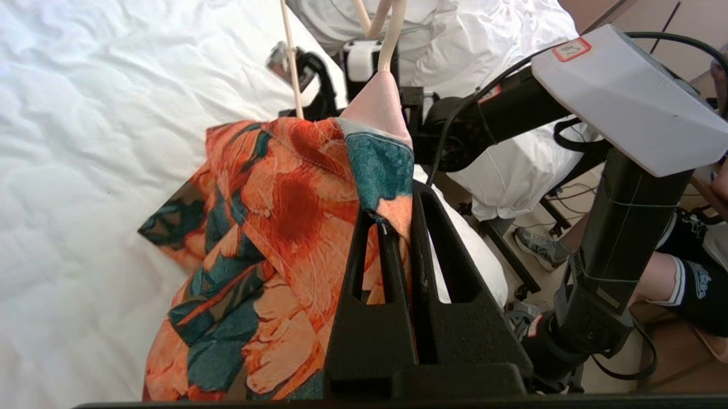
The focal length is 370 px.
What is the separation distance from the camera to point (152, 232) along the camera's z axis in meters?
0.43

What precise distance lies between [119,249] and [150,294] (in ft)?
0.21

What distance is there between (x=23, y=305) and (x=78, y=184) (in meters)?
0.14

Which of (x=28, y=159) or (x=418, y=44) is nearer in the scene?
(x=28, y=159)

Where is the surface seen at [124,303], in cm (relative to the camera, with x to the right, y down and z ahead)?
(-25.5, 10.2, 39.3)

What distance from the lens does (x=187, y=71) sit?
55.3 cm

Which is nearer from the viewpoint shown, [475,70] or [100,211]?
[100,211]

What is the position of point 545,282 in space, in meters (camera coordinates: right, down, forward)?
(0.823, 0.328, 1.633)

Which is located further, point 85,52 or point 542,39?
point 542,39

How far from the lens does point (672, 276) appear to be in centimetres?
109.6

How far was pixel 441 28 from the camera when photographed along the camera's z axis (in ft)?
3.41

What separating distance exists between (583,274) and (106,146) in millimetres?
603

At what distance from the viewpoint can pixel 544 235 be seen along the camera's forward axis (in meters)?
1.76

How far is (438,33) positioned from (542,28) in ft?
1.55

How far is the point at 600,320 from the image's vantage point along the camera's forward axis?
1.469 feet

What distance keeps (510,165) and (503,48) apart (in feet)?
1.10

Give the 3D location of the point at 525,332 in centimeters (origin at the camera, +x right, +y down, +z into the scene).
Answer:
(25.8, 19.4, 57.4)

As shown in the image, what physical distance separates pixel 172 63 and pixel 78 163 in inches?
8.28

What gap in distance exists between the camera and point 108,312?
382 mm

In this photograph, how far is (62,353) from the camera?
0.35 metres

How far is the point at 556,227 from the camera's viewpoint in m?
1.80
